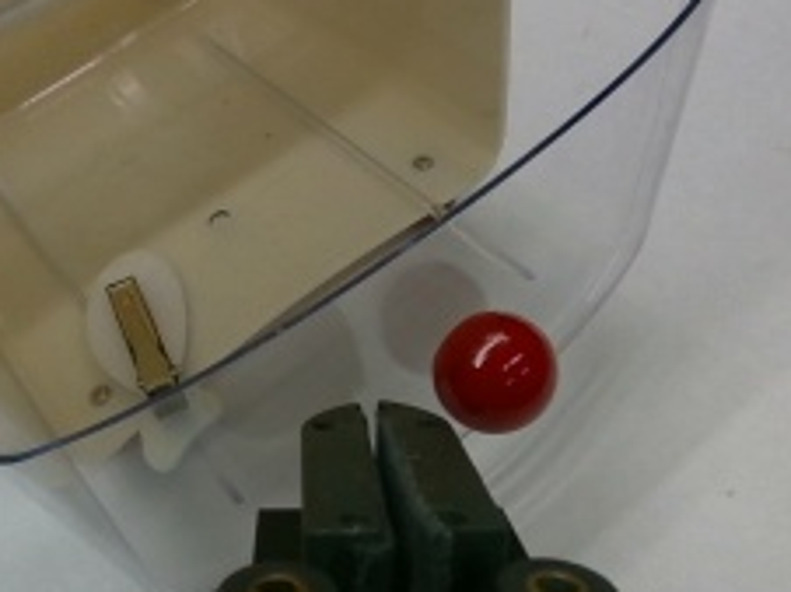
How far should the jaws open to grab the knob (mm)? Roughly is fine. Answer: About 15 millimeters, judging by the image.
between the knob and the brass-coloured strip which is further from camera Answer: I'd go with the brass-coloured strip.
How far would I have to move to get from the brass-coloured strip at (145, 338) to the knob at (495, 373) in a straight line (mm)? Roughly is fine. Answer: Straight line: 102 millimeters.
